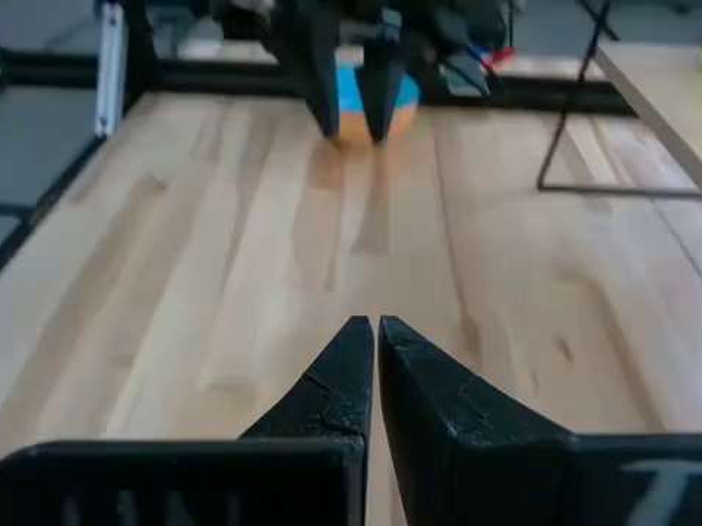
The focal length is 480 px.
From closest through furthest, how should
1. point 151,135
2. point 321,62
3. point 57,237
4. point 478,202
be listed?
point 321,62
point 57,237
point 478,202
point 151,135

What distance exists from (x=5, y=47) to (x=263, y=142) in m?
0.41

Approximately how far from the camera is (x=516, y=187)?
0.50 meters

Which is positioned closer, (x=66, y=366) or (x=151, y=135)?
(x=66, y=366)

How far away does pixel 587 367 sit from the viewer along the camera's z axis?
33.9cm

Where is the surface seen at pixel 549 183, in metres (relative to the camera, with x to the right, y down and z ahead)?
(0.207, -0.083, 0.502)

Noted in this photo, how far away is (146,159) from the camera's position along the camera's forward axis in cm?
50.4

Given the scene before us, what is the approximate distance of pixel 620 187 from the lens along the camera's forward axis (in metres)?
0.50

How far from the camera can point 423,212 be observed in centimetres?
45.9

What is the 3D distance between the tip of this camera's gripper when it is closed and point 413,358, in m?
0.03

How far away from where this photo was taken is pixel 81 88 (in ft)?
2.03

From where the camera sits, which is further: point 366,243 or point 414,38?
point 366,243

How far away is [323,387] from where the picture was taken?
7.1cm

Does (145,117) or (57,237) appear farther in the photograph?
(145,117)

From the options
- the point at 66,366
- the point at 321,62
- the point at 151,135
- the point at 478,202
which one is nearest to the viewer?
the point at 321,62

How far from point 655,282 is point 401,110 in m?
0.29

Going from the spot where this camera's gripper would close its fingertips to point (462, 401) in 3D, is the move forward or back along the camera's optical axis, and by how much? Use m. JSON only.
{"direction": "back", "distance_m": 0.041}

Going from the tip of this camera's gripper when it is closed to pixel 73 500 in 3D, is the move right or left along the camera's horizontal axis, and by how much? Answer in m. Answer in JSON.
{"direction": "left", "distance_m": 0.028}

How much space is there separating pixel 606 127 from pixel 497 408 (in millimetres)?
631

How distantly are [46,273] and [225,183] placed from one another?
0.18 metres

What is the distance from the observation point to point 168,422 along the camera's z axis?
29.3 centimetres

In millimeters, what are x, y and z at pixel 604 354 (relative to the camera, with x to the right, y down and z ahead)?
(183, 66, 348)

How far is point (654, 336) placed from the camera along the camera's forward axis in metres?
0.36

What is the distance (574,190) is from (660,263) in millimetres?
114

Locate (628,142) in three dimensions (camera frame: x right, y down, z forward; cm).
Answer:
(32.9, -14.3, 57.1)

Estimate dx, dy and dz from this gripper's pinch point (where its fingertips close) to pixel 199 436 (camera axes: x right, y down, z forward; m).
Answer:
(-0.100, 0.088, 0.180)

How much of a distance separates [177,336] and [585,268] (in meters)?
0.34
